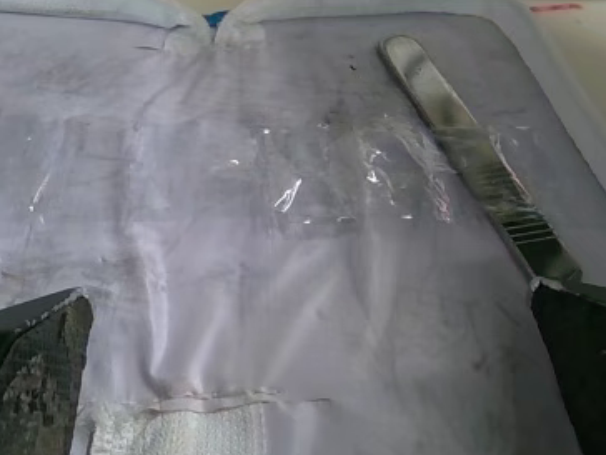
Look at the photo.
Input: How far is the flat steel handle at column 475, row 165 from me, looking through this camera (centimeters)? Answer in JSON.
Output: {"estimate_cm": 12.9}
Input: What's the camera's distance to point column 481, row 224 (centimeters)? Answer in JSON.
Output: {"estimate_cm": 11.7}
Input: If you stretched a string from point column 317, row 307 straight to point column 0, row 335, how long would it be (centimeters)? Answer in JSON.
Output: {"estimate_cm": 4.7}
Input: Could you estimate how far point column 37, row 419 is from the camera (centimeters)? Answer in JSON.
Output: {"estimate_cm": 7.6}
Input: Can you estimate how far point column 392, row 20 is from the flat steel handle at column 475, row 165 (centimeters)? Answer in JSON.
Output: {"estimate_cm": 6.6}
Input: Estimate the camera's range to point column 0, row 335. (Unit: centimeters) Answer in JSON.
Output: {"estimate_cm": 7.6}
